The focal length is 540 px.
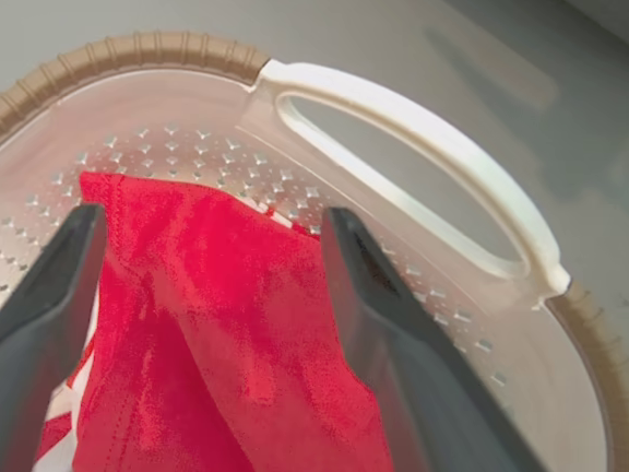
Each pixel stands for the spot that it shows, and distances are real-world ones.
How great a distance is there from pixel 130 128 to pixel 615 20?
271 millimetres

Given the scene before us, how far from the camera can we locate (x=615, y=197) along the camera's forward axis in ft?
1.165

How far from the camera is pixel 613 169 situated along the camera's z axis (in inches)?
14.17

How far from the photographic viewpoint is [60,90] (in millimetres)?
158

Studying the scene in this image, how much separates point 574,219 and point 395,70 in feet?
0.443

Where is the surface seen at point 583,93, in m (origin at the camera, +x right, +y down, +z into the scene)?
(0.169, -0.091, 0.372)

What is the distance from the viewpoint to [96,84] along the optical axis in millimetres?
164

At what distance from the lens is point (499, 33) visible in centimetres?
37.2

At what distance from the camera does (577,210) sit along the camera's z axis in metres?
0.347

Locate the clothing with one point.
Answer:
[220,386]

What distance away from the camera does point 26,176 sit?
16.9cm

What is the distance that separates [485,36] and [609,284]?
0.552 ft

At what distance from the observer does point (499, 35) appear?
0.372 meters

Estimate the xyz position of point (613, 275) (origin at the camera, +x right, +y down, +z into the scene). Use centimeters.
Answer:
(16.5, 2.1, 34.1)
